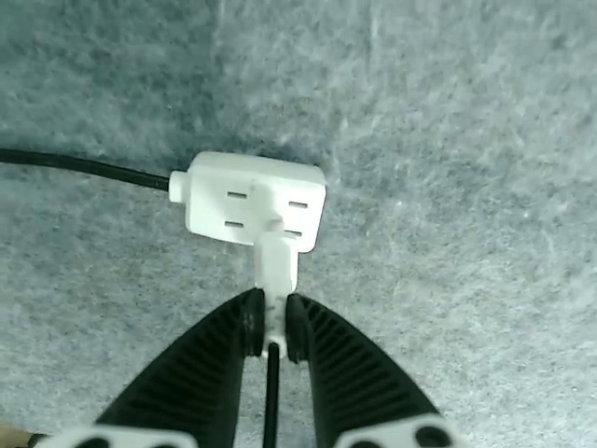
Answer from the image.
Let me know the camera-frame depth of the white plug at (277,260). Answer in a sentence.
The distance between the camera and the white plug at (277,260) comes out to 13.4 centimeters.

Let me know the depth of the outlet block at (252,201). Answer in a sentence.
The distance between the camera and the outlet block at (252,201) comes out to 15.2 centimeters.

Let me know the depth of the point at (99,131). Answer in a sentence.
The distance between the camera and the point at (99,131) comes out to 15.2 centimeters.

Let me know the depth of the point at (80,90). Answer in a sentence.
The distance between the camera and the point at (80,90) comes out to 14.5 centimeters.

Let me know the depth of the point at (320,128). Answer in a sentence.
The distance between the camera and the point at (320,128) comes out to 15.2 centimeters.

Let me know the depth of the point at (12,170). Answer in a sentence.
The distance between the camera and the point at (12,170) comes out to 15.8 centimeters.

